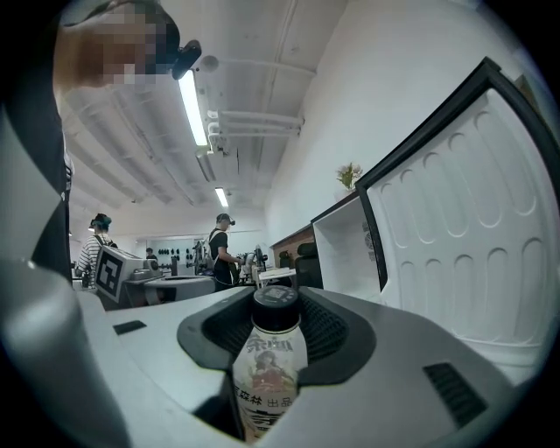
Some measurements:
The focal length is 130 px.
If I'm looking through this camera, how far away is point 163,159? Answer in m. About 2.28 m.
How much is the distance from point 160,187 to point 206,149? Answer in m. About 3.05 m.
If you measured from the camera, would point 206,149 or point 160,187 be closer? Point 206,149.
